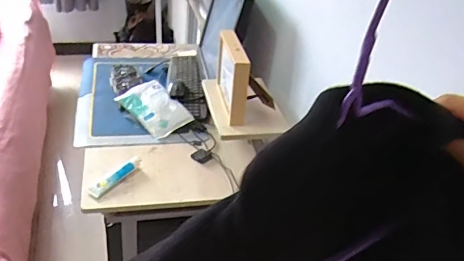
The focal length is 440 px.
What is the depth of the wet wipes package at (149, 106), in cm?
146.2
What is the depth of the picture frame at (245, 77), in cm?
115.4
